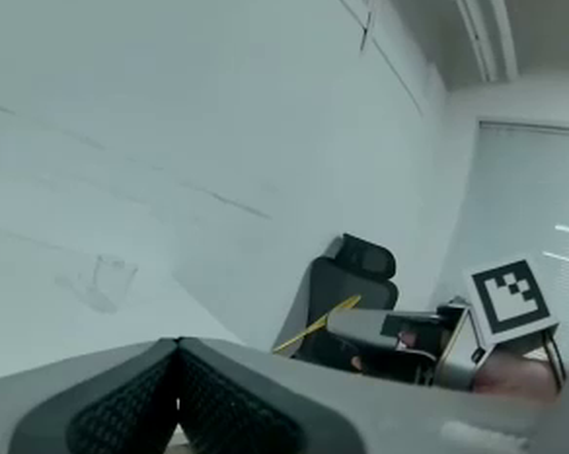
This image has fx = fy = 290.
Input: farther from camera: the point at <320, 250> or the point at <369, 361>?
Output: The point at <320, 250>
Input: Using depth, how far is the point at <199, 279> from the point at <349, 154>?
Output: 0.95 m
Input: How far is the point at <320, 250> to the point at <369, 361>?
Output: 1.23 m
Input: Depth of the point at <283, 299> from the viewer?
Output: 1.39 m
Input: Please give distance of the point at <283, 299> from the point at <386, 2>.
Output: 1.80 m
Input: The point at <199, 279> and the point at <386, 2>: which one is nearer to the camera?
Output: The point at <199, 279>
Input: Which has the larger distance to the camera, the point at <349, 154> or the point at <398, 90>?
Output: The point at <398, 90>
